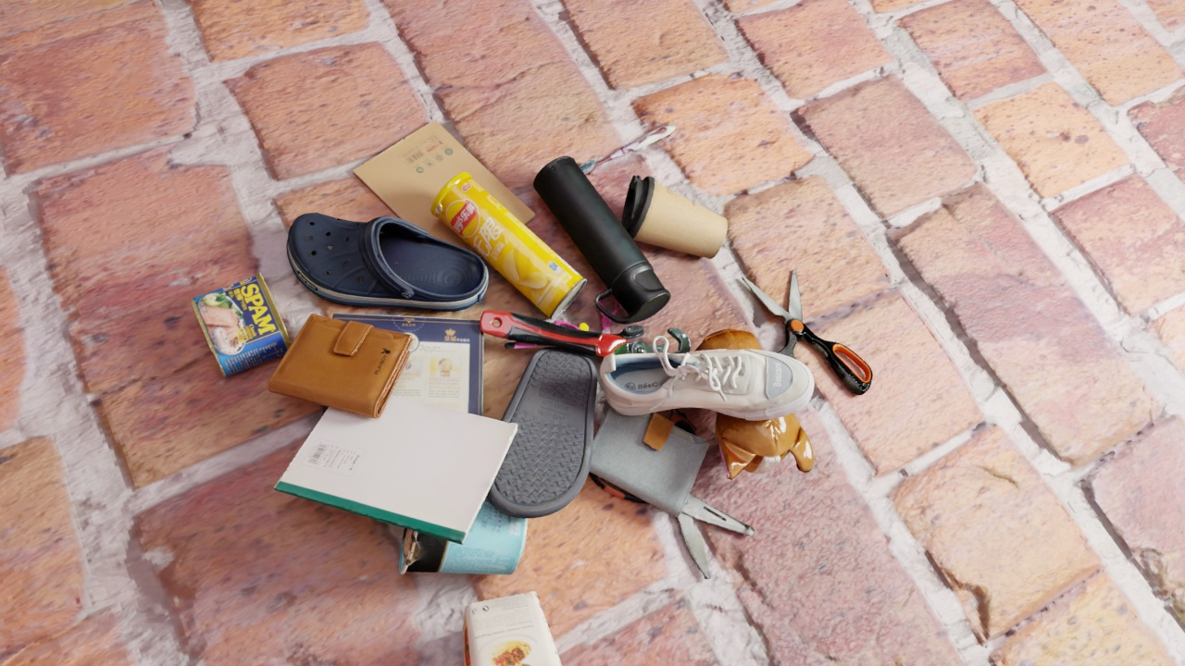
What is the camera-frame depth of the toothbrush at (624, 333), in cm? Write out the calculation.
Edge pixels: (506, 343), (645, 331)
True size across the line of sight ≈ 17.6 cm
Size in the image = √((645 − 506)² + (343 − 331)²) = 140 px
Focal length ≈ 850 px
Depth = focal length × true size / size in the image = 850 × 17.6 / 140 = 106.9 cm
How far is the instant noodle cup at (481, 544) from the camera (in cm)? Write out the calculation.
Edge pixels: (402, 537), (526, 537)
True size across the line of sight ≈ 13.3 cm
Size in the image = 526 − 402 = 124 px
Depth = focal length × true size / size in the image = 850 × 13.3 / 124 = 91.2 cm
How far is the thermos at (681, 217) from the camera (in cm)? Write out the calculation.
Edge pixels: (624, 205), (727, 231)
True size across the line of sight ≈ 14.6 cm
Size in the image = √((727 − 624)² + (231 − 205)²) = 106 px
Depth = focal length × true size / size in the image = 850 × 14.6 / 106 = 117.1 cm
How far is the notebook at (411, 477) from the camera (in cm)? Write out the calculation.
Edge pixels: (307, 436), (492, 485)
True size across the line of sight ≈ 19.9 cm
Size in the image = √((492 − 307)² + (485 − 436)²) = 191 px
Depth = focal length × true size / size in the image = 850 × 19.9 / 191 = 88.6 cm
